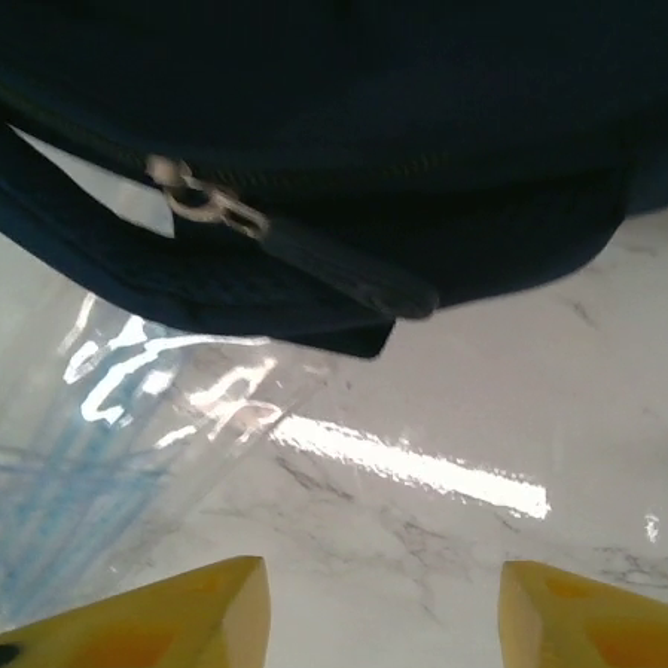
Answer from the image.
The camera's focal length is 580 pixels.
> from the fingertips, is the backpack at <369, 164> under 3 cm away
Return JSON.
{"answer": false}
